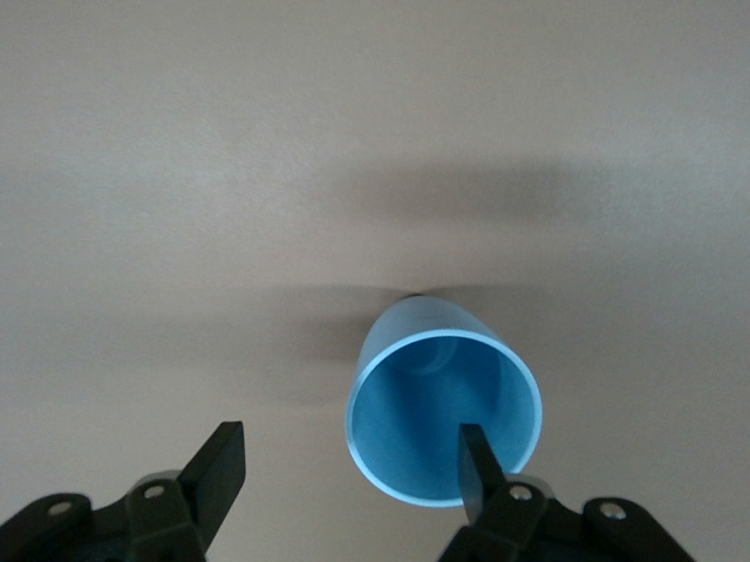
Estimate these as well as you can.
**Question:** What lateral and vertical jog brings the TCP onto the line toward the blue cup seen at (436, 371), in centimetres? Number only. Count right and down as positive.
**Answer:** +4.5, +0.0

**Question:** I'd like the distance from the camera to the blue cup seen at (436, 371). (Unit: centimetres) Number only.
**Answer:** 27.6

